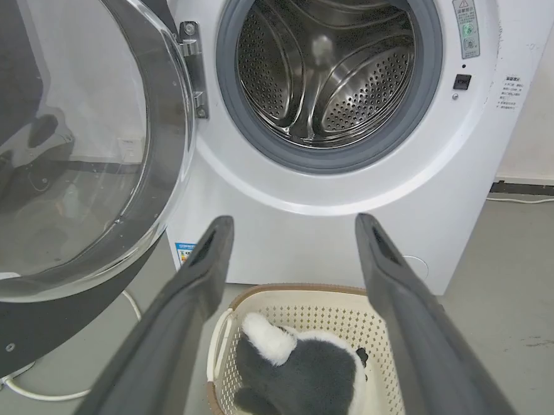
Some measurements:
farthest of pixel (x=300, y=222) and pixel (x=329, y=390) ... pixel (x=300, y=222)
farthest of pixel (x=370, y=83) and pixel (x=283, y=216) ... pixel (x=370, y=83)
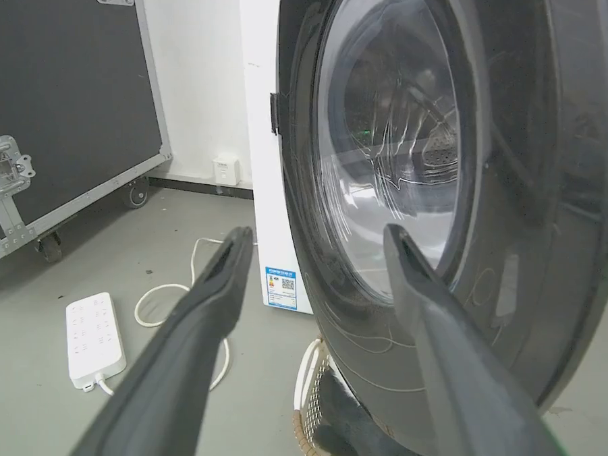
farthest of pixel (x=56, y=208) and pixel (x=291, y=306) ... pixel (x=56, y=208)
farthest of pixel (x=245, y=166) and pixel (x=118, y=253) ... pixel (x=245, y=166)
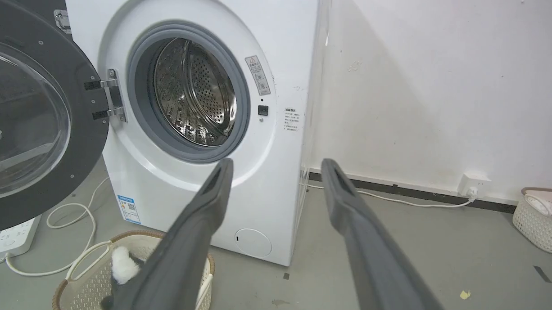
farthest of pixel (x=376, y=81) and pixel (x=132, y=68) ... pixel (x=376, y=81)
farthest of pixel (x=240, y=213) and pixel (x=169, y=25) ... pixel (x=240, y=213)
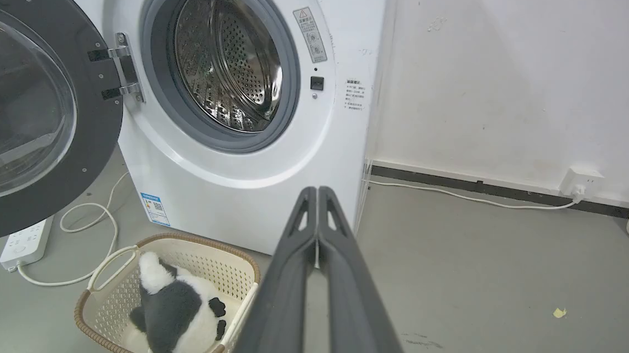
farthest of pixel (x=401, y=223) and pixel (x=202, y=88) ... pixel (x=401, y=223)
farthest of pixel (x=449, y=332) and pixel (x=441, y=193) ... pixel (x=441, y=193)
